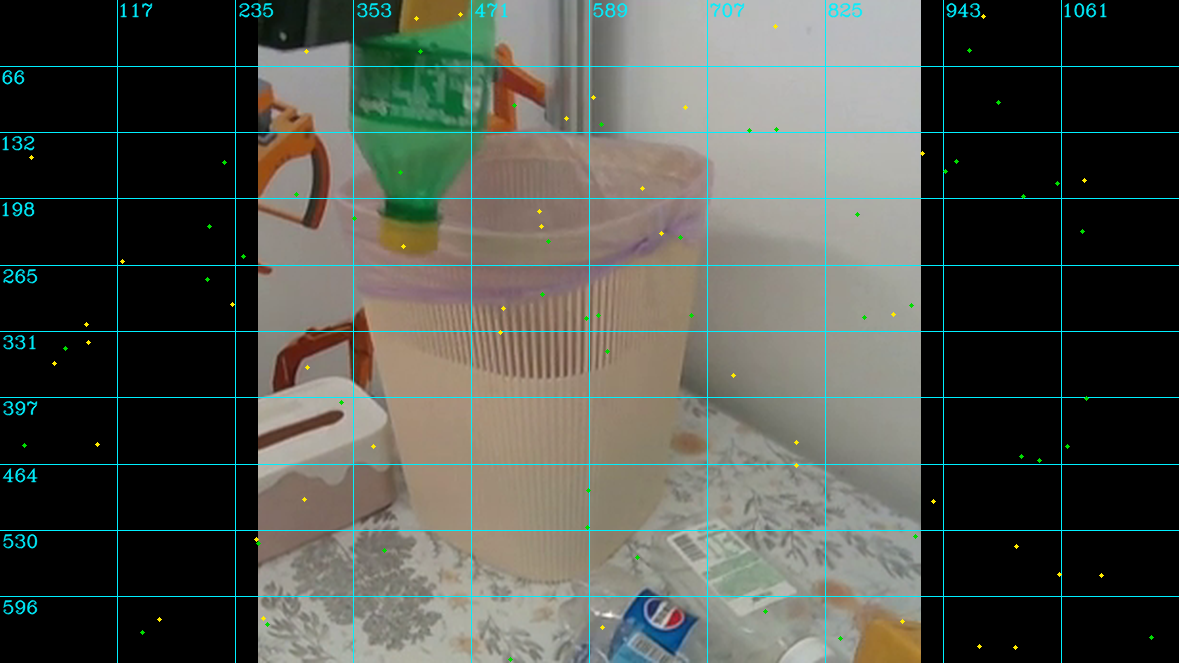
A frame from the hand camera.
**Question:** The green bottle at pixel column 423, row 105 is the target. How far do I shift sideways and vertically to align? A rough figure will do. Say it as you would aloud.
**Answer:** Left four centimetres and up four centimetres

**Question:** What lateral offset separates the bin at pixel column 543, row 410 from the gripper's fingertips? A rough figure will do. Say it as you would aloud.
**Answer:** Right two centimetres

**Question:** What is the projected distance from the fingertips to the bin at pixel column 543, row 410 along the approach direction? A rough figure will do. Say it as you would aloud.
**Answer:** Thirty-nine centimetres

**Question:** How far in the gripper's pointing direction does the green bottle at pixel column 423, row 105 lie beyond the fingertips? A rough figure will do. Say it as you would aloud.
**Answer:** Twenty-eight centimetres

